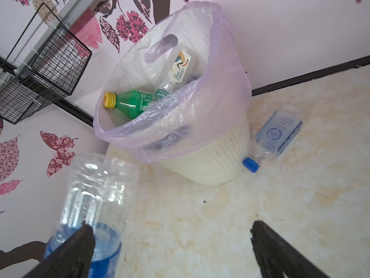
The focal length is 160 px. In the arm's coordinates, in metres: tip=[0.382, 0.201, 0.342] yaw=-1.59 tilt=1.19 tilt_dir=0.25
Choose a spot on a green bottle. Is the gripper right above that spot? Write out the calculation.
Green bottle: at (134, 102)
Where the gripper would land: (265, 256)
Gap right in the image ~ -0.132 m
Gap up in the image ~ 0.246 m
Image right, in the arm's axes = (cos(yaw), sin(yaw)) = (cos(-1.59), sin(-1.59)) = (-0.019, -1.000)
Image up, in the arm's axes = (-sin(yaw), cos(yaw)) = (1.000, -0.019)
Move = gap right * image right + gap up * image up = -0.132 * (-0.019, -1.000) + 0.246 * (1.000, -0.019) = (0.249, 0.127) m
Target = tip + move = (0.382, 0.201) + (0.249, 0.127) = (0.631, 0.328) m
Length of the move = sqrt(0.249**2 + 0.127**2) = 0.280 m
Lined up (within 0.02 m)? 0.280 >= 0.02, so no
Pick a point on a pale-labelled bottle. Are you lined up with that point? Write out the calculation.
Pale-labelled bottle: at (279, 132)
Where the gripper would land: (265, 256)
Gap right in the image ~ 0.101 m
Gap up in the image ~ 0.197 m
Image right, in the arm's axes = (cos(yaw), sin(yaw)) = (cos(-1.59), sin(-1.59)) = (-0.019, -1.000)
Image up, in the arm's axes = (-sin(yaw), cos(yaw)) = (1.000, -0.019)
Move = gap right * image right + gap up * image up = 0.101 * (-0.019, -1.000) + 0.197 * (1.000, -0.019) = (0.195, -0.105) m
Target = tip + move = (0.382, 0.201) + (0.195, -0.105) = (0.577, 0.096) m
Length of the move = sqrt(0.195**2 + (-0.105)**2) = 0.221 m
Lined up (within 0.02 m)? 0.221 >= 0.02, so no
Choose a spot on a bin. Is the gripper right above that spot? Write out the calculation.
Bin: at (211, 163)
Where the gripper would land: (265, 256)
Gap right in the image ~ -0.031 m
Gap up in the image ~ 0.135 m
Image right, in the arm's axes = (cos(yaw), sin(yaw)) = (cos(-1.59), sin(-1.59)) = (-0.019, -1.000)
Image up, in the arm's axes = (-sin(yaw), cos(yaw)) = (1.000, -0.019)
Move = gap right * image right + gap up * image up = -0.031 * (-0.019, -1.000) + 0.135 * (1.000, -0.019) = (0.136, 0.028) m
Target = tip + move = (0.382, 0.201) + (0.136, 0.028) = (0.518, 0.229) m
Length of the move = sqrt(0.136**2 + 0.028**2) = 0.139 m
Lined up (within 0.02 m)? 0.139 >= 0.02, so no
